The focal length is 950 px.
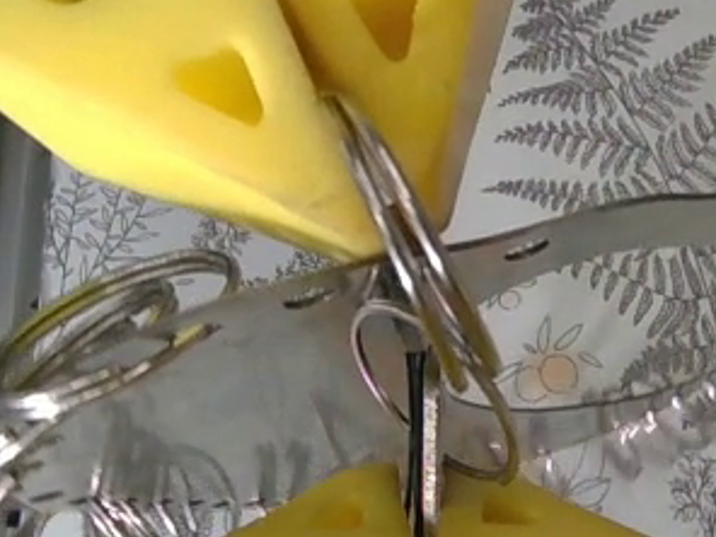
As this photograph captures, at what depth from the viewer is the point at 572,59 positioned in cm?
29.5

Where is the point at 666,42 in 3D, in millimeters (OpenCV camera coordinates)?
(99, -72, 293)

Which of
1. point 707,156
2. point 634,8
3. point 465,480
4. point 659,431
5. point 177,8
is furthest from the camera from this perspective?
point 634,8

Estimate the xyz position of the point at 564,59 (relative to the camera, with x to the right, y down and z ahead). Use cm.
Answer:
(6.6, -6.7, 29.5)

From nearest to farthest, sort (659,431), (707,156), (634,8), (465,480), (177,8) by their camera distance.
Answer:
(177,8) → (465,480) → (659,431) → (707,156) → (634,8)

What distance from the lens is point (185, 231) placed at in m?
0.288

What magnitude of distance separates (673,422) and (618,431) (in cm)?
1.5

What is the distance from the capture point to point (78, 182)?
0.300m

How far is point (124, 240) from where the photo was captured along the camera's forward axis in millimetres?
290

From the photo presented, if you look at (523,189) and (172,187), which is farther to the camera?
(523,189)

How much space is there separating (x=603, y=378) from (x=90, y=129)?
20.9cm

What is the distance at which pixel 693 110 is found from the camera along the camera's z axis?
282mm

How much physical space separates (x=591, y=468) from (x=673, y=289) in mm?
55

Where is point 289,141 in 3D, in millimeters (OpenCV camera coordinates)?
(-5, -9, 64)

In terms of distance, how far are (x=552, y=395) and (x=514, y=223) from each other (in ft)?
0.168

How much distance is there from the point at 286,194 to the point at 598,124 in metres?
0.236

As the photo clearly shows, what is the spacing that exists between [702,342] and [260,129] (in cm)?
21.6

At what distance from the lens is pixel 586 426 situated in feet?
0.805

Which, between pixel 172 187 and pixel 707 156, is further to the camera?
pixel 707 156

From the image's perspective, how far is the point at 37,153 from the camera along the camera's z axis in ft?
1.020

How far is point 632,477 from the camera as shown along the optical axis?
24.3 centimetres

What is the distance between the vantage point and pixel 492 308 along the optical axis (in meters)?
0.265

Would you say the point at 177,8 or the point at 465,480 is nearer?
the point at 177,8
